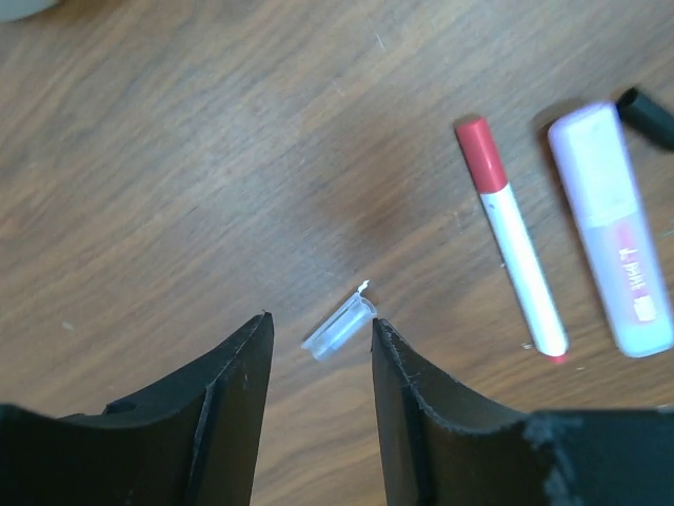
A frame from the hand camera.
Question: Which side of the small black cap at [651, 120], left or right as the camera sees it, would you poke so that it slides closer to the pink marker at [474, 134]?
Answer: right

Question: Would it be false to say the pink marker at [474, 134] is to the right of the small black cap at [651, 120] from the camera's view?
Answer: yes

